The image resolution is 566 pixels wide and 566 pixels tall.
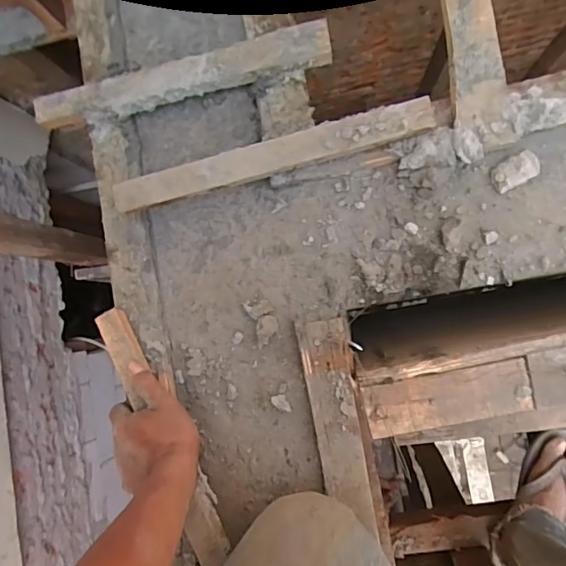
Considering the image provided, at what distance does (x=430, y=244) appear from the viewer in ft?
1.67

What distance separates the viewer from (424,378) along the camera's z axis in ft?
1.61

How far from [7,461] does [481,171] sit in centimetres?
159.8

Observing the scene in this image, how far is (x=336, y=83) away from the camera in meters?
1.99

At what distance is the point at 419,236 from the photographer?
0.51 metres

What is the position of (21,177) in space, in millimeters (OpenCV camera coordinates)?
(-937, -379, 1698)

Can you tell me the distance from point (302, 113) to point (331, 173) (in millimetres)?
73

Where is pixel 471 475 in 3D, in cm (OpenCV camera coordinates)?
(69.3, 70.8, 174.0)

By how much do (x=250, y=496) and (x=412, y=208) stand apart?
1.190 feet

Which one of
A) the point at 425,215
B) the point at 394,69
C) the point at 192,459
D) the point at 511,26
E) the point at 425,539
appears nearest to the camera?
the point at 192,459

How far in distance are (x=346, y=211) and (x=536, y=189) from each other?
199mm

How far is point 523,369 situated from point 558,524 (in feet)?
1.50

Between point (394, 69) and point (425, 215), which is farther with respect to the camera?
point (394, 69)

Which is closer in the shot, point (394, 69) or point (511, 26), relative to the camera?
point (511, 26)

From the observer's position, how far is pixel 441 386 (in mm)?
487

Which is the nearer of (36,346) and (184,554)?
(184,554)

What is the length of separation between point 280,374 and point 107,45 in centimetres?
43.8

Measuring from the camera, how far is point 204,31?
55.9 cm

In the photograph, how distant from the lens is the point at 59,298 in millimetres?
1858

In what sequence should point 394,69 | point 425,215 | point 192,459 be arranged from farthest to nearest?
1. point 394,69
2. point 425,215
3. point 192,459

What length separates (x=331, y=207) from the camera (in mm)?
528

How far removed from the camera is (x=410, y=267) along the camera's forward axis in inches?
20.02

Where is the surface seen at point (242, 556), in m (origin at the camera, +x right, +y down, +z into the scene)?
(-0.036, 0.243, 0.421)
